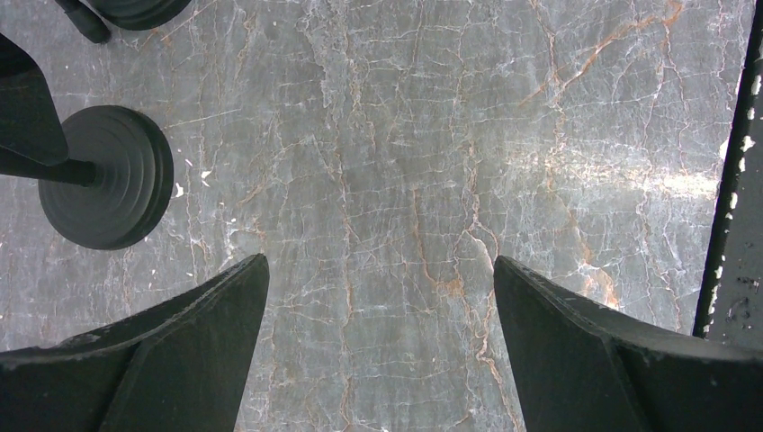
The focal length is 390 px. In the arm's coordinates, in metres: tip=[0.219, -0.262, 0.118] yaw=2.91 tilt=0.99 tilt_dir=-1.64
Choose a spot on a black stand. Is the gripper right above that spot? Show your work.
Black stand: pixel (99, 159)
Where the gripper would land: (424, 259)
Gap right in the picture ~ -0.240 m
Gap up in the picture ~ 0.076 m
Picture right, in the arm's axes = (cos(yaw), sin(yaw)) = (cos(2.91), sin(2.91)) = (-0.973, 0.230)
Picture up, in the arm's axes = (-sin(yaw), cos(yaw)) = (-0.230, -0.973)
Move = gap right * picture right + gap up * picture up = -0.240 * (-0.973, 0.230) + 0.076 * (-0.230, -0.973) = (0.216, -0.129) m
Goal = tip + move = (0.219, -0.262) + (0.216, -0.129) = (0.435, -0.391) m
Distance to move = sqrt(0.216**2 + (-0.129)**2) = 0.252 m
Lined up (within 0.02 m)? 0.252 >= 0.02, so no
